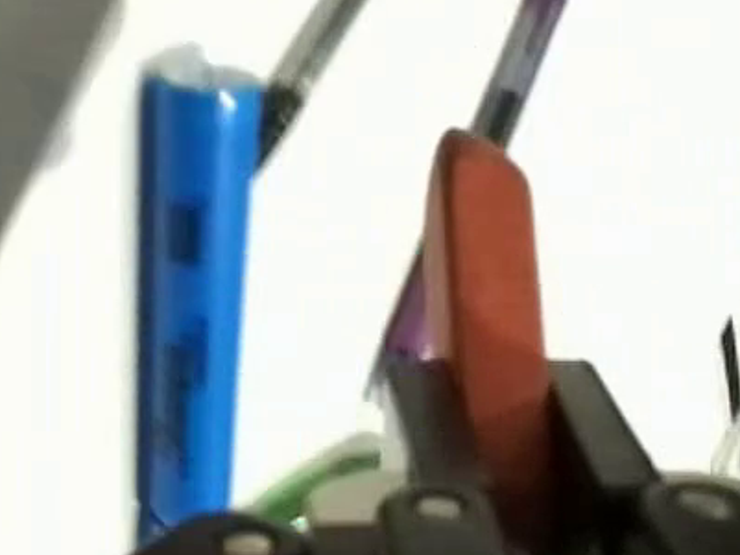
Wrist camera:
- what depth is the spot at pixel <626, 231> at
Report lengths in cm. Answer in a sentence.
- In camera coordinates, the spot at pixel <626, 231> has a depth of 46 cm.
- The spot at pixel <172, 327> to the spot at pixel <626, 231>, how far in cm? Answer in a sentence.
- The direct distance between the spot at pixel <172, 327> and the spot at pixel <626, 231> works out to 24 cm.
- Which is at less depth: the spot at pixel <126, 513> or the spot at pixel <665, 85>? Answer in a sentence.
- The nearer to the camera, of the spot at pixel <126, 513> and the spot at pixel <665, 85>, is the spot at pixel <126, 513>.
